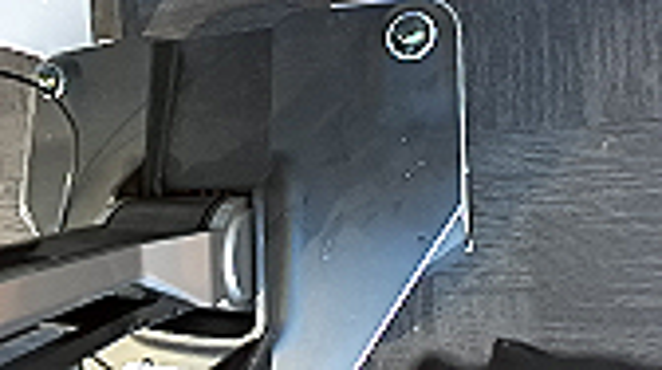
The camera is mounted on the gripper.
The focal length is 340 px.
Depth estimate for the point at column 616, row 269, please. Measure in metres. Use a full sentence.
In this image, the depth of the point at column 616, row 269 is roughly 0.577 metres.
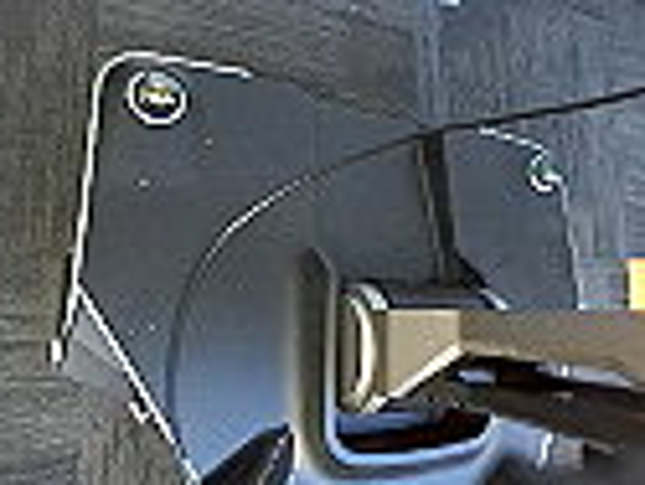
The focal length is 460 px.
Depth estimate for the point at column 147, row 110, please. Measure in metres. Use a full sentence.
In this image, the depth of the point at column 147, row 110 is roughly 0.456 metres.
